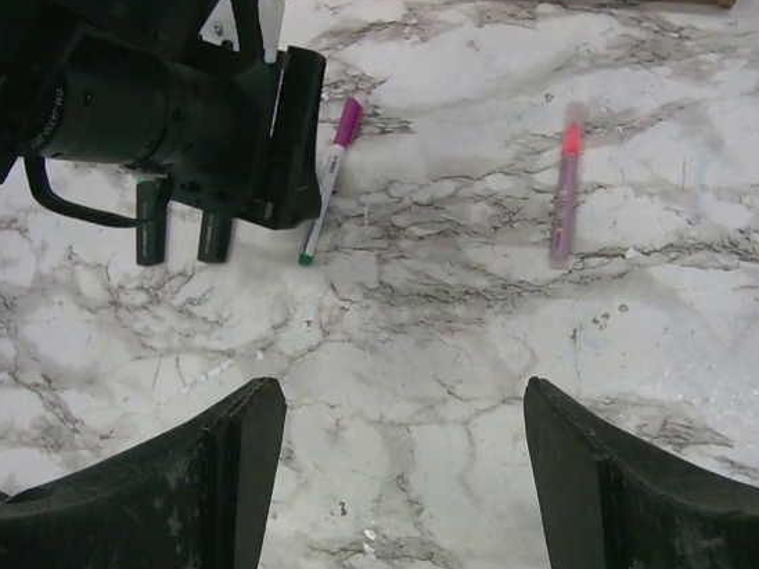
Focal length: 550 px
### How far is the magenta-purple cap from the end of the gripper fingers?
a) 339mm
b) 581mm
a

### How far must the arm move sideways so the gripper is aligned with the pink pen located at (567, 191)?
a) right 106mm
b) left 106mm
a

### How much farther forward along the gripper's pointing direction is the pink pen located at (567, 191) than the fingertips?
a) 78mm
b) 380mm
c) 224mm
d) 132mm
c

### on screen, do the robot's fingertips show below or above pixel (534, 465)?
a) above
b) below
a

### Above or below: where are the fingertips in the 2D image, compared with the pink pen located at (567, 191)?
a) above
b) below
b

